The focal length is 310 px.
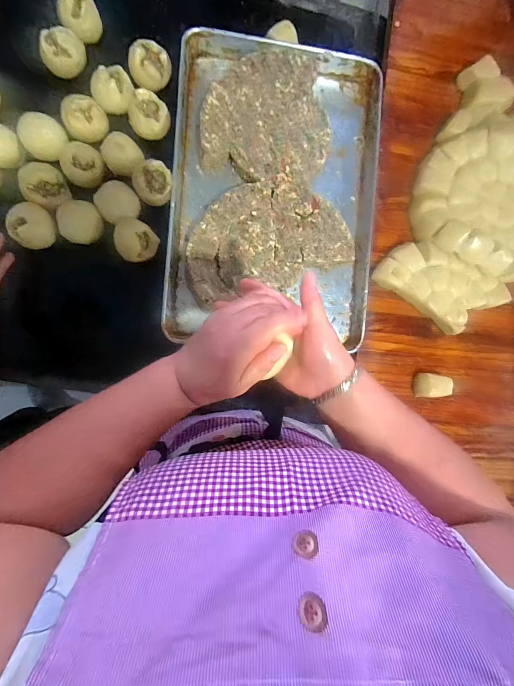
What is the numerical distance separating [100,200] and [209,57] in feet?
1.242

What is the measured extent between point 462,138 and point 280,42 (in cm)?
41.3

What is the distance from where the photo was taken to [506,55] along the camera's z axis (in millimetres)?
673

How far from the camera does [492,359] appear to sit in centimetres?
66.8

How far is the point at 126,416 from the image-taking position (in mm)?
300

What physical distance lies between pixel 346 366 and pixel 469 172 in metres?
0.572

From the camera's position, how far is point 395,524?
0.213 meters

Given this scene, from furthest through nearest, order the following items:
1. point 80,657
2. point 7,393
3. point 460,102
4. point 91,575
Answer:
point 7,393, point 460,102, point 91,575, point 80,657

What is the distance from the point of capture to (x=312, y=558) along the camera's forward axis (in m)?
0.187

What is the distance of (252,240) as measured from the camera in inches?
23.43

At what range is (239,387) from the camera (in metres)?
0.296

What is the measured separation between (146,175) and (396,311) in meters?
0.565

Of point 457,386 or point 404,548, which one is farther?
point 457,386

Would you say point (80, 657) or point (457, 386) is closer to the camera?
point (80, 657)

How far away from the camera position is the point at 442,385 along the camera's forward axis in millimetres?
609

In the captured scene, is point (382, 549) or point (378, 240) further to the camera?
point (378, 240)

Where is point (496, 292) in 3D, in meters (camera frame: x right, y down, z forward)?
(0.490, -0.105, 0.620)

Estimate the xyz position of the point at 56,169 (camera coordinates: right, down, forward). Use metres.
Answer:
(-0.371, -0.322, 0.573)

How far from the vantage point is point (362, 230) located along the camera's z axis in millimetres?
639

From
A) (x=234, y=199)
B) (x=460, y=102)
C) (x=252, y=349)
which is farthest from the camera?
(x=460, y=102)

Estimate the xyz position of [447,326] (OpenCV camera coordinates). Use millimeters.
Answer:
(380, -35, 609)

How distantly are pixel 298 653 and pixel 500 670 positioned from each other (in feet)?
0.312
